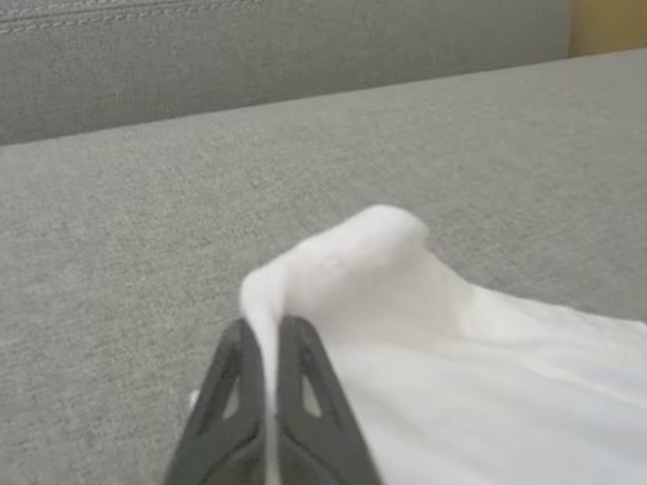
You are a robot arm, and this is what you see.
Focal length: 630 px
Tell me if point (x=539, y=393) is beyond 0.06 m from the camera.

Yes.

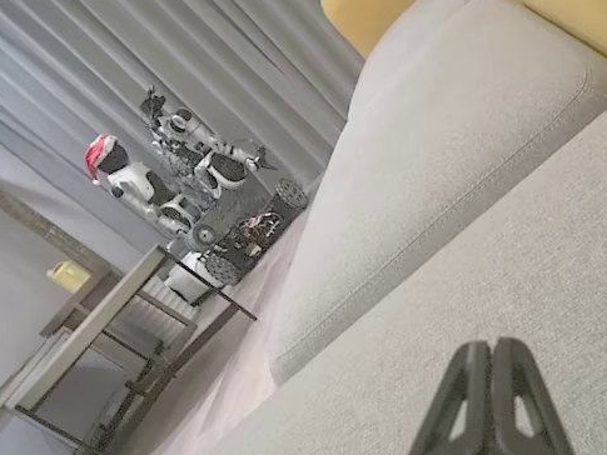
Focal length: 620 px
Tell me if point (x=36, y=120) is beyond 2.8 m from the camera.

Yes.

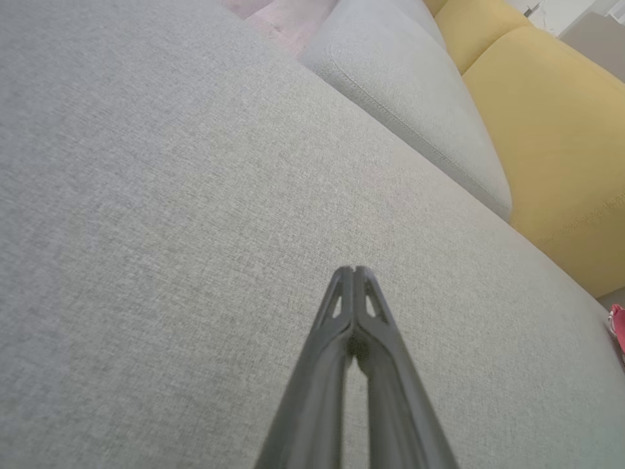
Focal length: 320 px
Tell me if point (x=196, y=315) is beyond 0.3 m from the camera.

No.

